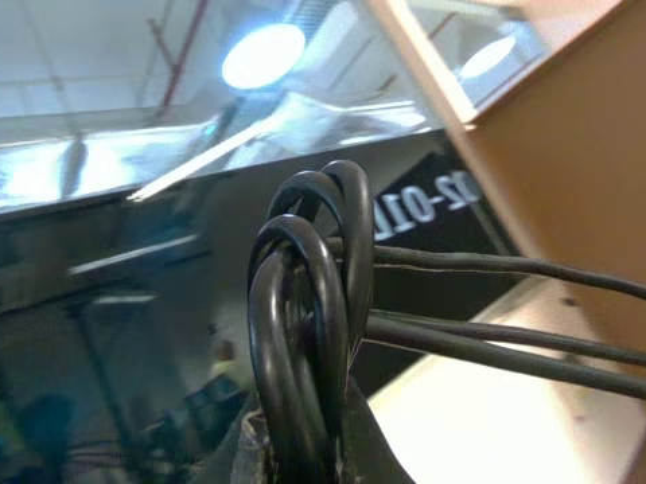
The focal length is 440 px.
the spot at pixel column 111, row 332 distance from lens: 22 inches
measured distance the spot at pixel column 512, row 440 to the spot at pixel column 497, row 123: 27 inches
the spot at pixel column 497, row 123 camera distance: 41 inches
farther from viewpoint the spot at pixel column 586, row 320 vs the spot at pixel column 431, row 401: the spot at pixel column 586, row 320
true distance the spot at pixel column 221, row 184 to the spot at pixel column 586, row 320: 35 inches
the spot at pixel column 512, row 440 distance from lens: 29 inches
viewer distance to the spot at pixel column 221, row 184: 30 inches
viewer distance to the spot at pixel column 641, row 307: 37 inches
